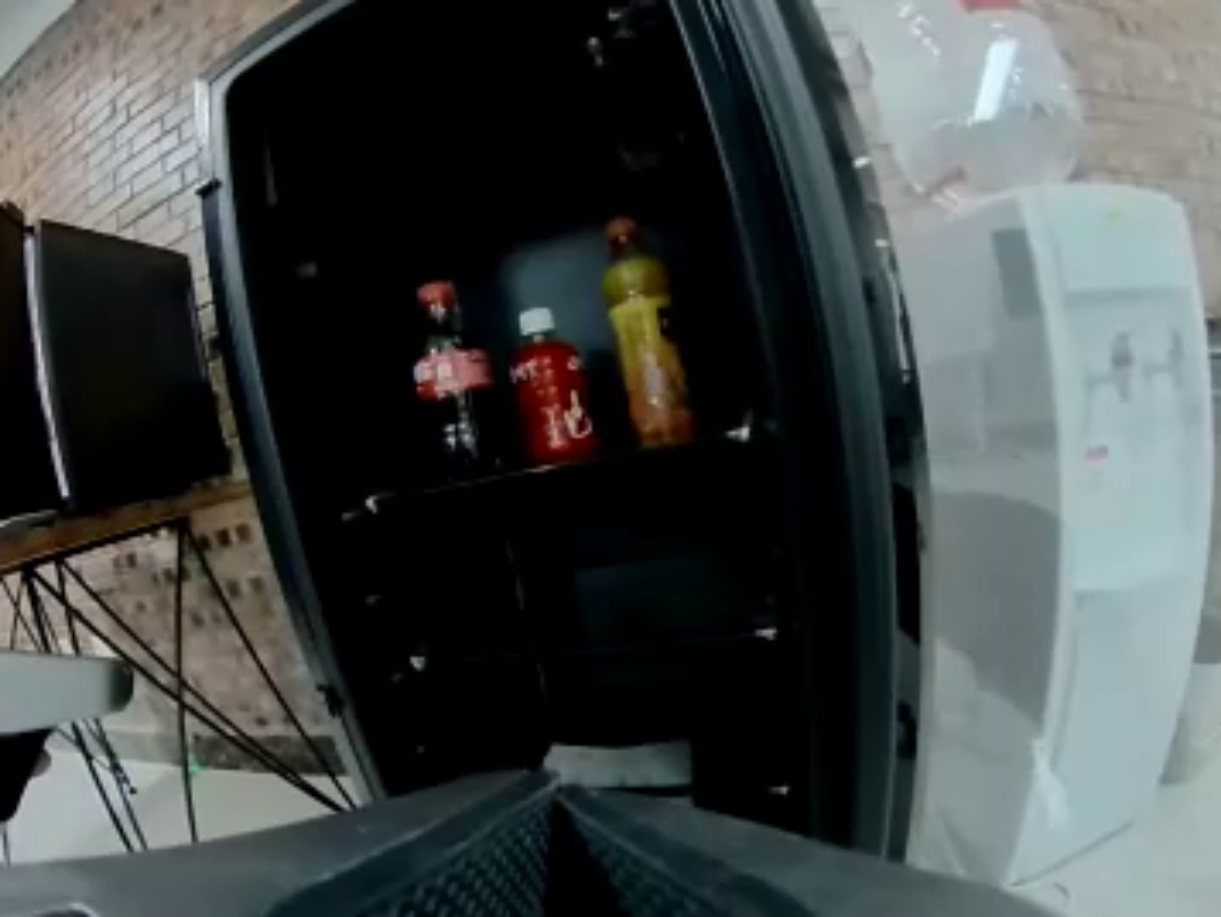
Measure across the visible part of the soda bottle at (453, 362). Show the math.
Actual size ≈ 15.4 cm
Edge pixels: (453, 289), (453, 477)
Size in pixels = 477 − 289 = 188 px
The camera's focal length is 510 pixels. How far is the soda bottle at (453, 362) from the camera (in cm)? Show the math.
Depth = focal length × actual size ÷ size in pixels = 510 × 15.4 ÷ 188 = 41.8 cm
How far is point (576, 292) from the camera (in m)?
0.510
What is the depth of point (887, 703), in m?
0.192
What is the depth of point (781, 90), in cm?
15.5
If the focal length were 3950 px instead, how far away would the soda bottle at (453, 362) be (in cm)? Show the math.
Depth = focal length × actual size ÷ size in pixels = 3950 × 15.4 ÷ 188 = 323.6 cm
